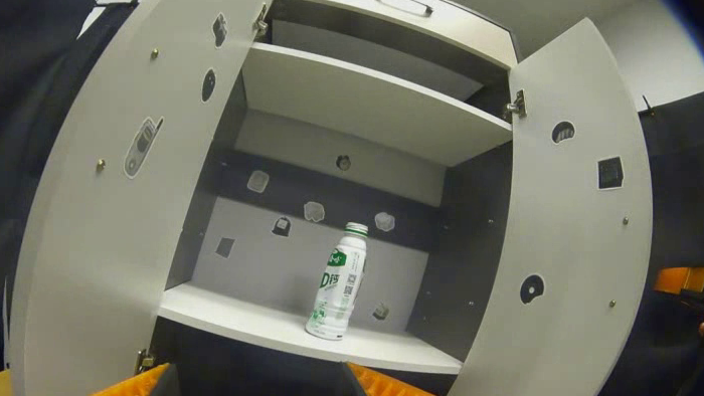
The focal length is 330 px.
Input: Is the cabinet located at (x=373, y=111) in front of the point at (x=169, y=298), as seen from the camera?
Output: No
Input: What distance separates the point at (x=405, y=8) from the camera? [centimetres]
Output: I'd estimate 50.9cm.
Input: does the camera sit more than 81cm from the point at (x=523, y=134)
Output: No
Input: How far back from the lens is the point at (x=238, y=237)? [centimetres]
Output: Approximately 62.3cm.
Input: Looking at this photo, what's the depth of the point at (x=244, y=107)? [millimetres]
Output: 638mm.
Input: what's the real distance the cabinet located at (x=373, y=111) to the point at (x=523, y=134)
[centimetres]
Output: 28.1cm or so.
